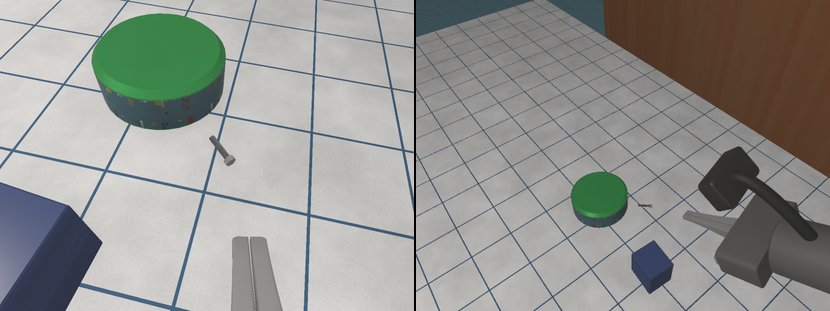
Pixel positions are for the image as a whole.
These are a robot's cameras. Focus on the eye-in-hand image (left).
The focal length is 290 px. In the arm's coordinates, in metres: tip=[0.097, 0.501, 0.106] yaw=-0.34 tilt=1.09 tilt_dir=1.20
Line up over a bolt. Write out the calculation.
Bolt: pixel (222, 151)
Where the gripper would land if lowered vertically: (242, 255)
Error right in the image ≈ -0.011 m
Error up in the image ≈ 0.060 m
Image right, in the arm's axes = (cos(yaw), sin(yaw)) = (cos(-0.34), sin(-0.34)) = (0.943, -0.333)
Image up, in the arm's axes = (-sin(yaw), cos(yaw)) = (0.333, 0.943)
Move = error right × image right + error up × image up = -0.011 × (0.943, -0.333) + 0.060 × (0.333, 0.943) = (0.010, 0.060) m
Target = tip + move = (0.097, 0.501) + (0.010, 0.060) = (0.107, 0.561) m
Distance to move = √(0.010² + 0.060²) = 0.061 m
Lined up before moving (within 0.02 m)? 0.061 ≥ 0.02, so no
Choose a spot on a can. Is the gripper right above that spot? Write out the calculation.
Can: pixel (160, 70)
Where the gripper would land if lowered vertically: (242, 255)
Error right in the image ≈ -0.049 m
Error up in the image ≈ 0.095 m
Image right, in the arm's axes = (cos(yaw), sin(yaw)) = (cos(-0.34), sin(-0.34)) = (0.943, -0.333)
Image up, in the arm's axes = (-sin(yaw), cos(yaw)) = (0.333, 0.943)
Move = error right × image right + error up × image up = -0.049 × (0.943, -0.333) + 0.095 × (0.333, 0.943) = (-0.015, 0.106) m
Target = tip + move = (0.097, 0.501) + (-0.015, 0.106) = (0.082, 0.607) m
Distance to move = √((-0.015)² + 0.106²) = 0.107 m
Lined up (within 0.02 m)? 0.107 ≥ 0.02, so no
